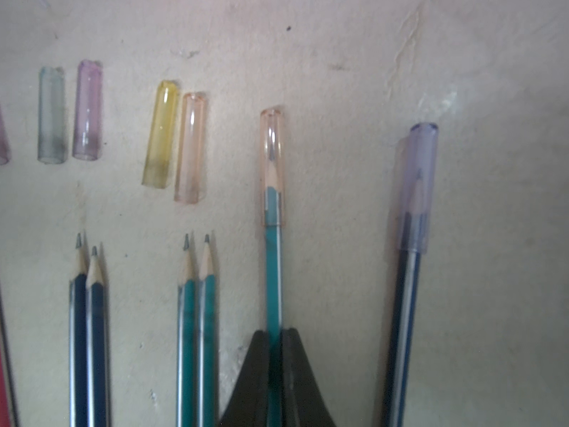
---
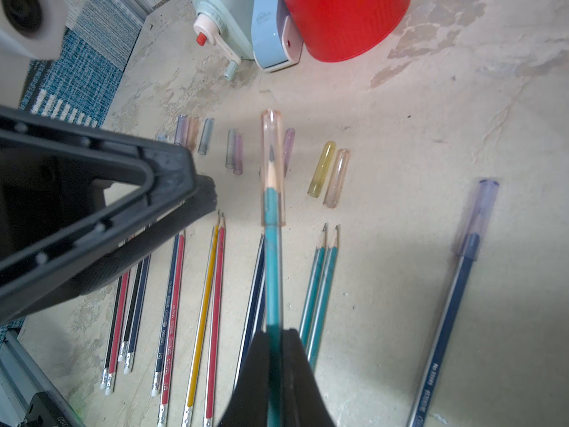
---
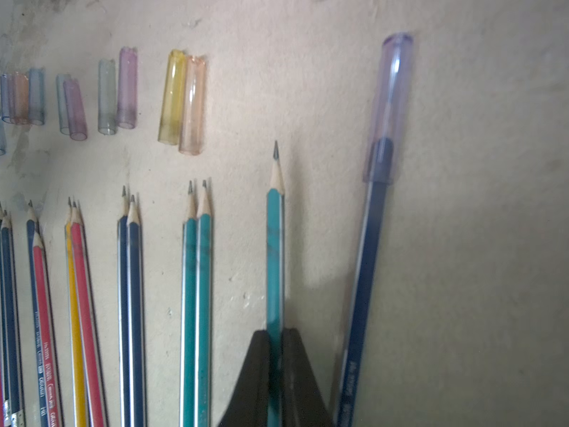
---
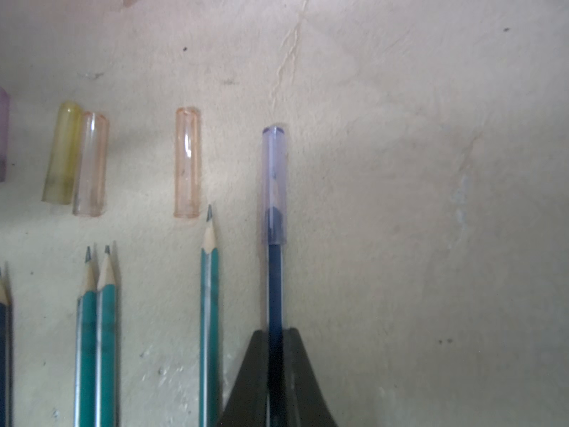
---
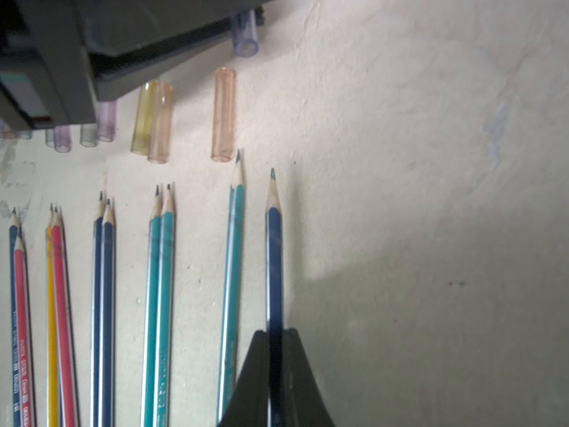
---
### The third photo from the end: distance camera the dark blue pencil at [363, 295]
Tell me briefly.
90 millimetres or so.

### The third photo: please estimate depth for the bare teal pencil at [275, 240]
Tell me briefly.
100 millimetres.

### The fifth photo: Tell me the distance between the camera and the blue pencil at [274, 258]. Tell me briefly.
Around 111 millimetres.

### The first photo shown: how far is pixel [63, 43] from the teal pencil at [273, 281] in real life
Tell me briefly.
About 169 millimetres apart.

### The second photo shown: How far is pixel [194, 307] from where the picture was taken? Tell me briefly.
Close to 240 millimetres.

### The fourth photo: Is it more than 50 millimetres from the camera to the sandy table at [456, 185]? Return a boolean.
True

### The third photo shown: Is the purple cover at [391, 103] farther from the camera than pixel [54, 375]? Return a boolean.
False

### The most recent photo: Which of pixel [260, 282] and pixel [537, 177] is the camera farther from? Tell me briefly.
Farther: pixel [260, 282]

